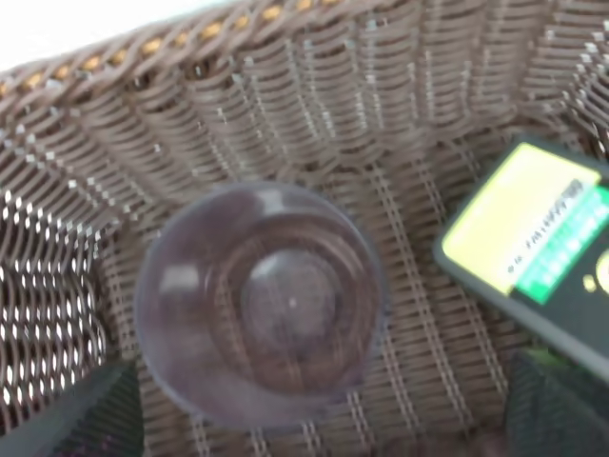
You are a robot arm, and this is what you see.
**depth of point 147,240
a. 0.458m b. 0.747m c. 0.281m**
c

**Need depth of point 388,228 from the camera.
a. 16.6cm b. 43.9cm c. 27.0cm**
c

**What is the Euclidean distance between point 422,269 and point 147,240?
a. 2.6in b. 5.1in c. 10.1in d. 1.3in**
b

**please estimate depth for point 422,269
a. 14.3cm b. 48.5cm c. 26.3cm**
c

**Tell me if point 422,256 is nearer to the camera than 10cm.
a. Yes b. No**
b

